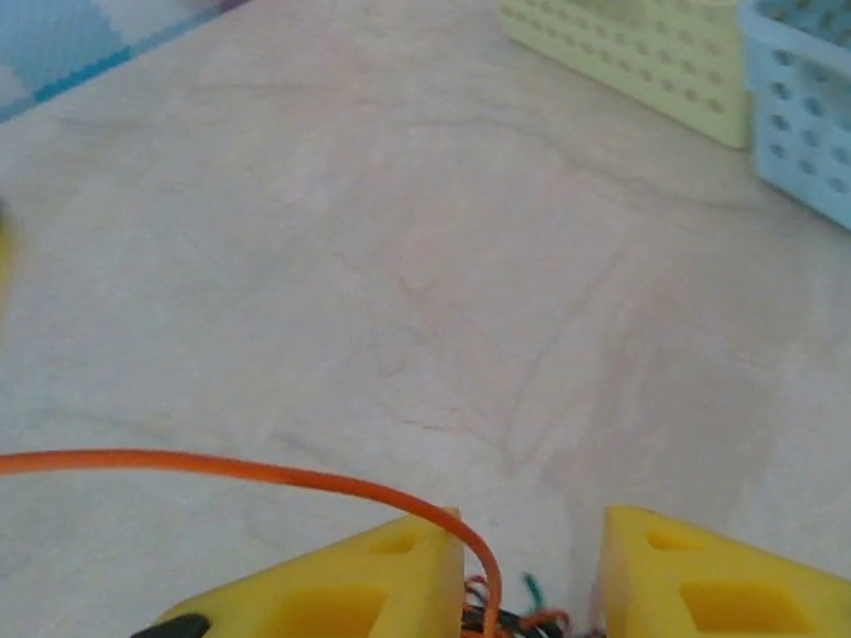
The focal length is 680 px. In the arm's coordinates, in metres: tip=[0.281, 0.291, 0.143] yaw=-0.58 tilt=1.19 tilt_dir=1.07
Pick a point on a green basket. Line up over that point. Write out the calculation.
Green basket: at (633, 0)
Spot straight below the gripper: below the image
Offset right in the image ≈ 0.038 m
Offset up in the image ≈ 0.258 m
Image right, in the arm's axes = (cos(yaw), sin(yaw)) = (cos(-0.58), sin(-0.58)) = (0.836, -0.548)
Image up, in the arm's axes = (-sin(yaw), cos(yaw)) = (0.548, 0.836)
Move = offset right × image right + offset up × image up = 0.038 × (0.836, -0.548) + 0.258 × (0.548, 0.836) = (0.173, 0.195) m
New position = tip + move = (0.281, 0.291) + (0.173, 0.195) = (0.454, 0.486) m
Distance to move = √(0.173² + 0.195²) = 0.261 m
Lined up before moving (within 0.02 m)? 0.261 ≥ 0.02, so no
